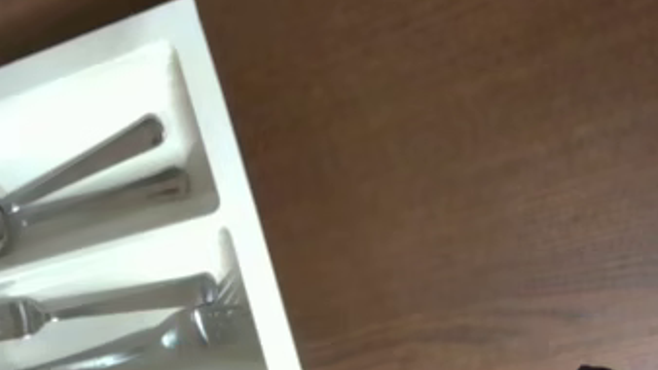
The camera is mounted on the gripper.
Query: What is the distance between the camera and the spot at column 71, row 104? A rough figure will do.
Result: 38 cm
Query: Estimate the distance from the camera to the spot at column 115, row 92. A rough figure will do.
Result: 38 cm
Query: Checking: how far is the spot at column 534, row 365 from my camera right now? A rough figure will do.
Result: 37 cm
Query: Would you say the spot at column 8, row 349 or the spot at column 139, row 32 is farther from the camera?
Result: the spot at column 8, row 349
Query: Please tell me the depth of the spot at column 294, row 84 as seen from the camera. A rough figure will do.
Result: 38 cm
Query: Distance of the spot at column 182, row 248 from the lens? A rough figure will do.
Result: 39 cm
